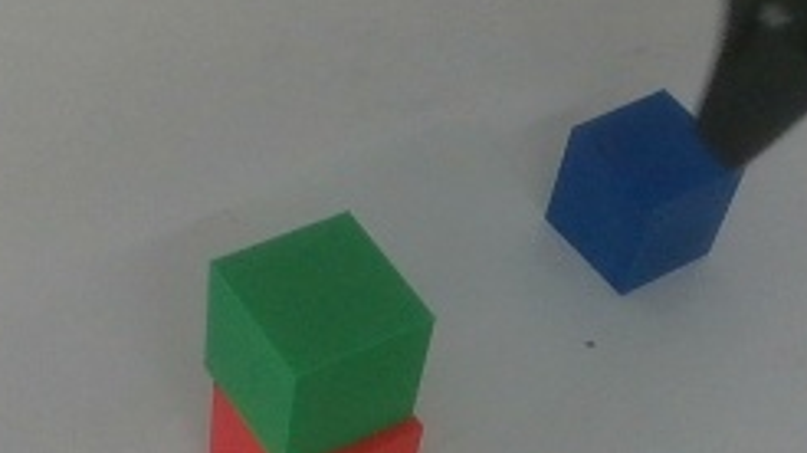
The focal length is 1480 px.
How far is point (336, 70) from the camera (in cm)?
69.7
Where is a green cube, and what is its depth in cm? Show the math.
Location: (316, 316)
Endpoints: (275, 238), (360, 437)
Size in the image = √((360 - 275)² + (437 - 238)²) = 216 px
Real size ≈ 6.9 cm
Distance = focal length × real size / size in the image = 1480 × 6.9 / 216 = 47.3 cm
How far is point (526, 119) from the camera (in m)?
0.686
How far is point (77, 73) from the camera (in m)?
0.676
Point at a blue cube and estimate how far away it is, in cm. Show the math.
Location: (638, 208)
Endpoints: (578, 127), (703, 252)
Size in the image = √((703 - 578)² + (252 - 127)²) = 177 px
Real size ≈ 7.5 cm
Distance = focal length × real size / size in the image = 1480 × 7.5 / 177 = 62.7 cm
